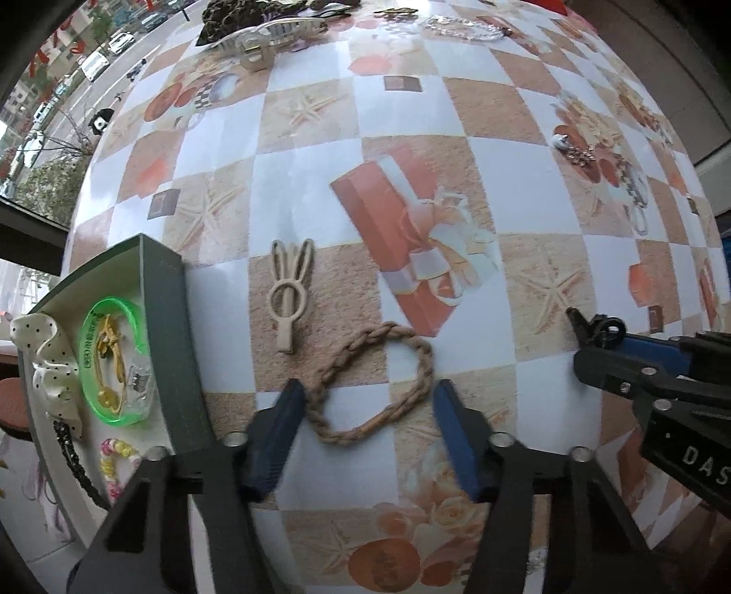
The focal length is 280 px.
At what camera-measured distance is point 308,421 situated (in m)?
0.123

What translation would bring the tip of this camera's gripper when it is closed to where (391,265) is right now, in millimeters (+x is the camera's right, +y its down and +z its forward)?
(11, -57, 0)

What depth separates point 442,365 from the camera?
0.125 meters

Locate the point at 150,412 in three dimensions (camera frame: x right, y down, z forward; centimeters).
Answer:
(-12.5, 5.7, 11.8)

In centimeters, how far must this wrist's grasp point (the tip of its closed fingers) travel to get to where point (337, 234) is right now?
7.4

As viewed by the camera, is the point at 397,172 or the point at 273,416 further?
the point at 397,172

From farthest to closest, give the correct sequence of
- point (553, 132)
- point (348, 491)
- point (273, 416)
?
point (553, 132)
point (348, 491)
point (273, 416)

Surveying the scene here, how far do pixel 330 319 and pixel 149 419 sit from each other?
12.5cm

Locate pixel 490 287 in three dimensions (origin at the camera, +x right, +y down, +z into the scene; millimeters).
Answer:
(59, -13, 129)

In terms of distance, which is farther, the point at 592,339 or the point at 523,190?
the point at 523,190

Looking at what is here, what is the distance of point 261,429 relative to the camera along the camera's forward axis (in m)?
0.082

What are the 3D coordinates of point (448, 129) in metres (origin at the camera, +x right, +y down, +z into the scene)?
(0.048, -0.111, 0.140)

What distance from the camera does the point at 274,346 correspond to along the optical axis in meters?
0.127

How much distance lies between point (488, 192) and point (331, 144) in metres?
0.092

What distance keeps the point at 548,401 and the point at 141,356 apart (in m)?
0.213

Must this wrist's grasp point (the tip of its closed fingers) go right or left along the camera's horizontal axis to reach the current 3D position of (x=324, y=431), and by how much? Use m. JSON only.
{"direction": "left", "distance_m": 0.020}

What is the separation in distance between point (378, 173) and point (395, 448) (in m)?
0.138

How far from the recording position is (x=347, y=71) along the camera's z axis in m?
0.148

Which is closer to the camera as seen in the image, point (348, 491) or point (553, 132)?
point (348, 491)

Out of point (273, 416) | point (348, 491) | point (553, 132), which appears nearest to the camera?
point (273, 416)

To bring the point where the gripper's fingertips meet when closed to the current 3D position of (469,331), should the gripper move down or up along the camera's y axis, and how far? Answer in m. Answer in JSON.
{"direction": "up", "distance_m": 0.026}

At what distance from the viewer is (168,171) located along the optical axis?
0.457 ft

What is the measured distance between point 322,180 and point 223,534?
0.499 feet

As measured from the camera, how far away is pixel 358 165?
0.137 meters

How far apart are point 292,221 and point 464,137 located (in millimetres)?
113

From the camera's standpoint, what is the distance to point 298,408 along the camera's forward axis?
0.108 metres

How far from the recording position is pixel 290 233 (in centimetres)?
13.3
